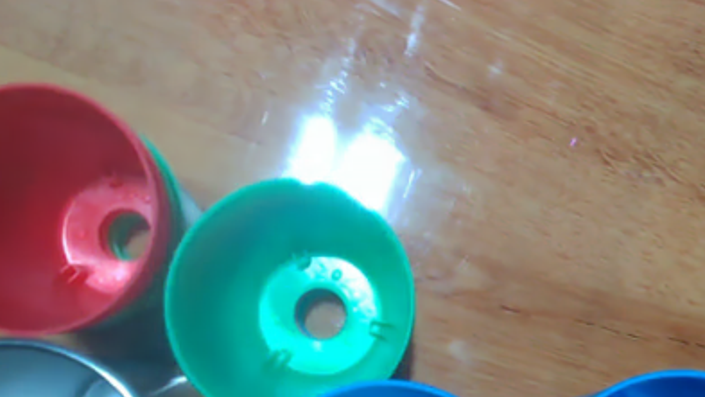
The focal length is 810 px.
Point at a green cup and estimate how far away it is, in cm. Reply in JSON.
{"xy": [287, 252], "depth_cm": 33.4}
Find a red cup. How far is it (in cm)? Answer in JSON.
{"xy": [36, 205], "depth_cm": 31.3}
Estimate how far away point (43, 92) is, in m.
0.247
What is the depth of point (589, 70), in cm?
37.6
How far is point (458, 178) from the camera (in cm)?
37.5
